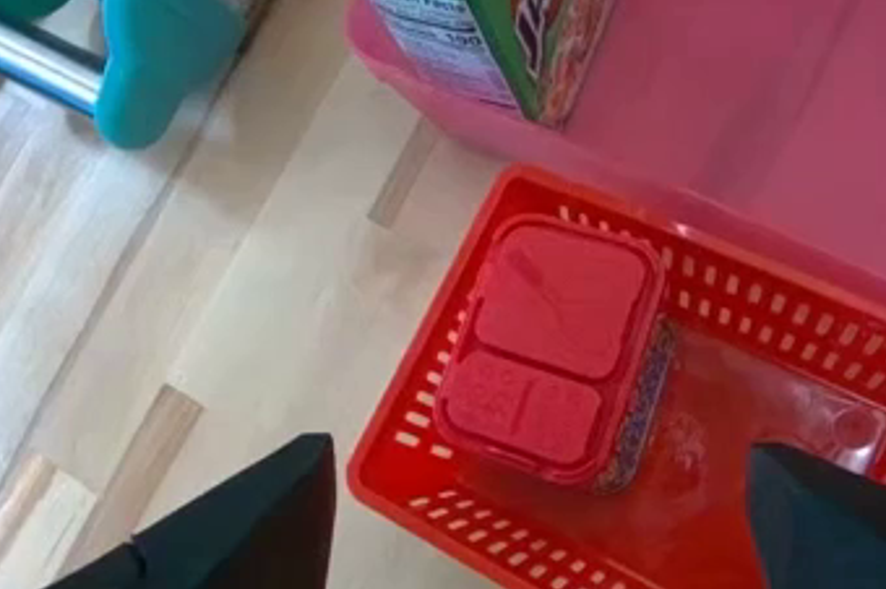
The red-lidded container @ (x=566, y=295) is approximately 0.05 m in width.
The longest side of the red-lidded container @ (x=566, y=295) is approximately 0.06 m.
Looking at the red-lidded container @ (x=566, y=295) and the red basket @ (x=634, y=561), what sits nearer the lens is the red-lidded container.
